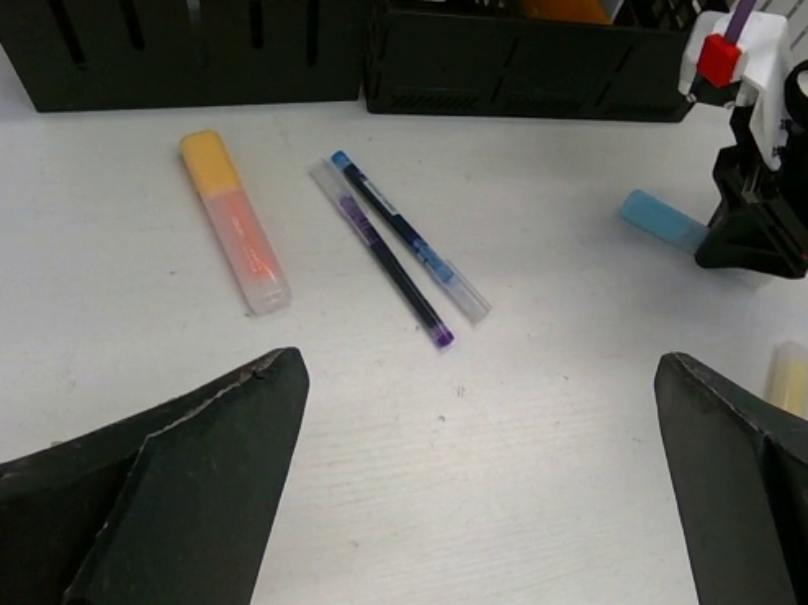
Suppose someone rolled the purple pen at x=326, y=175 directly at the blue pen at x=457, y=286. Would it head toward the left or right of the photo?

Right

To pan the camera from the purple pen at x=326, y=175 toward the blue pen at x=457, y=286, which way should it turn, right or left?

Right

